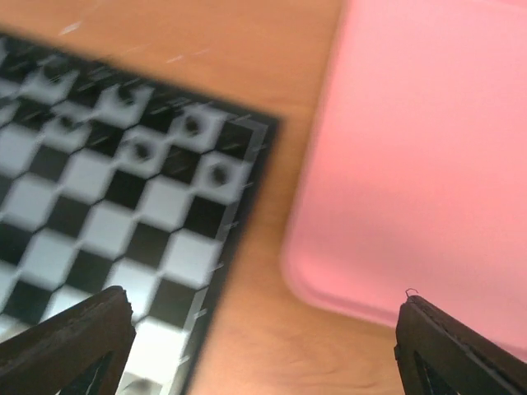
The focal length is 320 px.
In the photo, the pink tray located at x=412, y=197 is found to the right of the gripper.
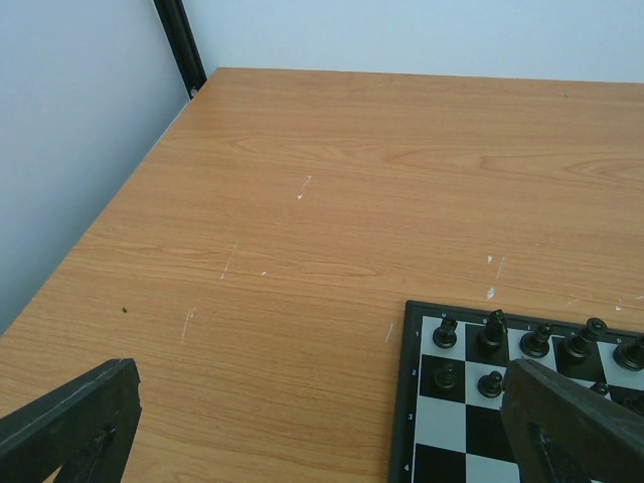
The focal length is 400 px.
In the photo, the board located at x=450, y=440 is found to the right of the gripper.
